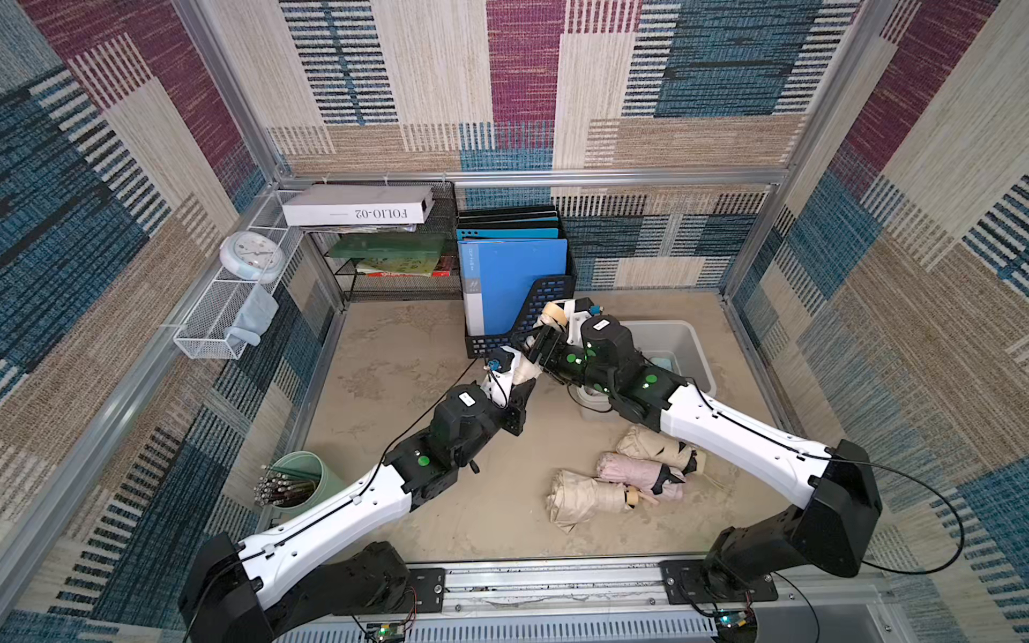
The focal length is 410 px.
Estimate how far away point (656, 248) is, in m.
1.16
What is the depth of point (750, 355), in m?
1.14
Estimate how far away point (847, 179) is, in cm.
81.7
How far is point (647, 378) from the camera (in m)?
0.58
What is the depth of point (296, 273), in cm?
104.8
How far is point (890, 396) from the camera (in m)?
0.73
